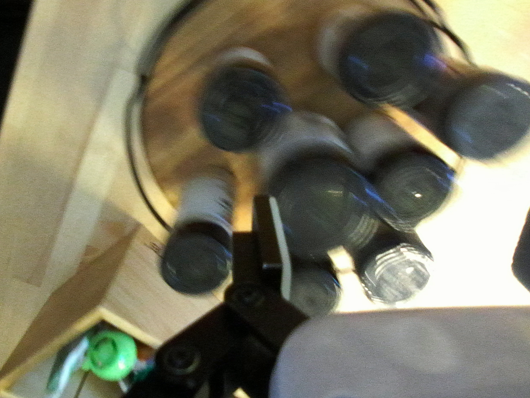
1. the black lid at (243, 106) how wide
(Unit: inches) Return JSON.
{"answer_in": 1.5}
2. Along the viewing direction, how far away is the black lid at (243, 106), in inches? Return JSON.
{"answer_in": 8.4}
